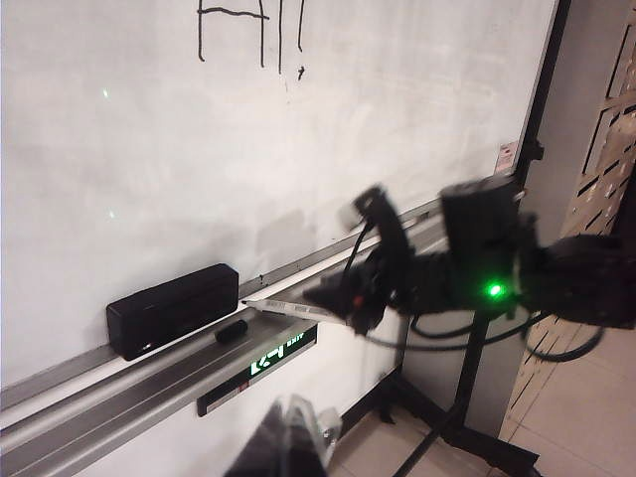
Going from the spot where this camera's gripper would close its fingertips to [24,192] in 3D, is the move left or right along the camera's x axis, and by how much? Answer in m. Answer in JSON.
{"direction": "left", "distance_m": 0.199}

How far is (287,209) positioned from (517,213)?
260 millimetres

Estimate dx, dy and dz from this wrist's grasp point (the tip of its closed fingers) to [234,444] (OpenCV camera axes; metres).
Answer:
(-0.221, 0.473, 1.036)

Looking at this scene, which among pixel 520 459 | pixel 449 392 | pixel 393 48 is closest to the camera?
pixel 393 48

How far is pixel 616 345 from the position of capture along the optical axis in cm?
213.0

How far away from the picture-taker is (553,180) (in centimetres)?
111.4

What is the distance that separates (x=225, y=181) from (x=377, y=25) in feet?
0.861

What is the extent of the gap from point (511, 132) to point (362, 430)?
1181 millimetres

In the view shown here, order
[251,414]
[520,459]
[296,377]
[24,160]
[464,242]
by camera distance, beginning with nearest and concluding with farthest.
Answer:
[24,160] → [464,242] → [251,414] → [296,377] → [520,459]

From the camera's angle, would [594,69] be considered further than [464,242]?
Yes

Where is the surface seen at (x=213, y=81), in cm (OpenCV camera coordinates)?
(-9.8, -13.6, 39.1)

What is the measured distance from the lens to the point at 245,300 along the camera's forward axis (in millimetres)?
521

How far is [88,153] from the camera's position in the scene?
335 mm

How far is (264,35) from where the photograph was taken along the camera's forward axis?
0.414m

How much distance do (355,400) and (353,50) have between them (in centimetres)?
133.8

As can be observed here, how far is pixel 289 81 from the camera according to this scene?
1.499 feet

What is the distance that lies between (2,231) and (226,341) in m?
0.233

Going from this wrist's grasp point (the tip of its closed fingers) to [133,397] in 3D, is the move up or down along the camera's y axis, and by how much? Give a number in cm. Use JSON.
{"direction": "down", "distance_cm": 10.2}

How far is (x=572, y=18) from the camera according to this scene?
3.184ft

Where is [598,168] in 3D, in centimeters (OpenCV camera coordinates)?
(72.0, -18.9, 120.0)

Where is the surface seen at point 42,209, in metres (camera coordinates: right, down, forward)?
(-0.204, -0.022, 0.325)

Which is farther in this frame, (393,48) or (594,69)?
(594,69)

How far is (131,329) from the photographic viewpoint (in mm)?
392

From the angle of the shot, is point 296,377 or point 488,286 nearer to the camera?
point 488,286

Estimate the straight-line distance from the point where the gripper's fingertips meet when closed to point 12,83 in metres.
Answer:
0.299

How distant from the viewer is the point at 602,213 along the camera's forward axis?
1481 mm

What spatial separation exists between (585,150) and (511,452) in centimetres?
96.6
